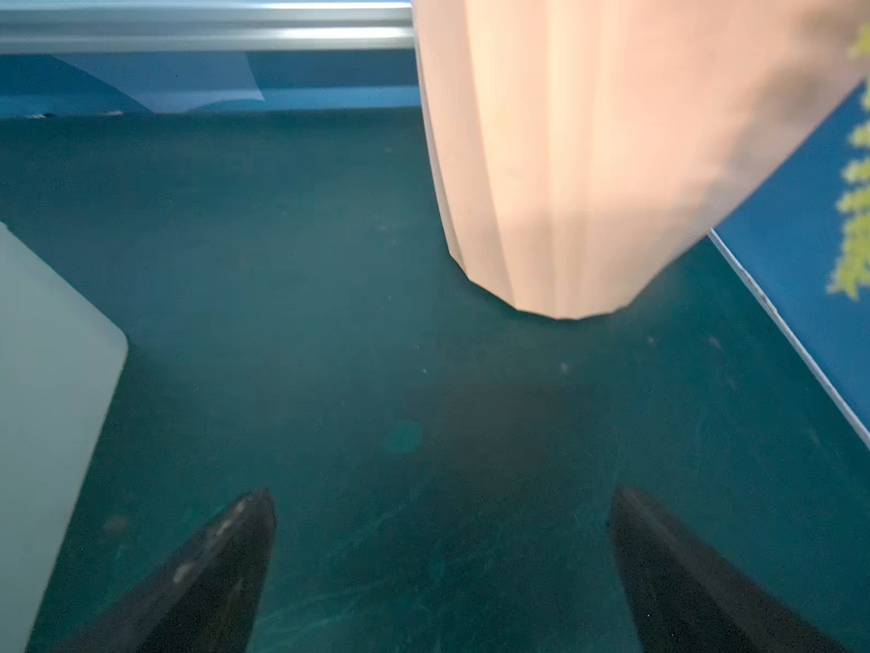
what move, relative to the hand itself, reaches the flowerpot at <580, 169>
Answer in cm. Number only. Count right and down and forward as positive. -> [5.2, -7.2, 8.0]
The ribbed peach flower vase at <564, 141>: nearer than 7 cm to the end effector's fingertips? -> no
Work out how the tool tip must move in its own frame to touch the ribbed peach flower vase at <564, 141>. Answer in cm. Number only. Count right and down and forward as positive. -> [4.4, -8.1, 7.7]
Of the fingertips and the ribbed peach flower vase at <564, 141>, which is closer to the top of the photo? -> the ribbed peach flower vase at <564, 141>
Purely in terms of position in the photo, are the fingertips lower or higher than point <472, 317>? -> lower
